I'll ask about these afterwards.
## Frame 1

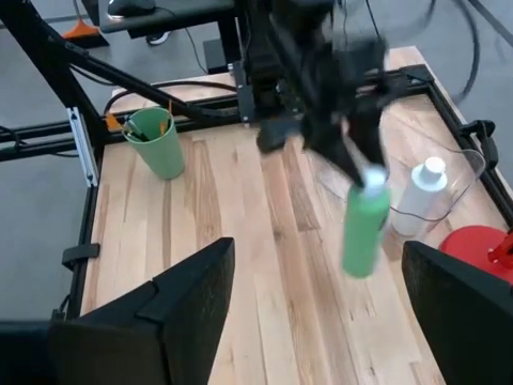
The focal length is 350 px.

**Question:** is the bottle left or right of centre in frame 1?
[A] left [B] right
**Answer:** [B] right

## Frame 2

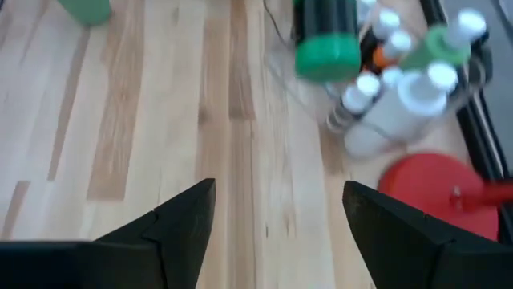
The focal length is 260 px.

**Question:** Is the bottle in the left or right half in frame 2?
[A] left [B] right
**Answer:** [B] right

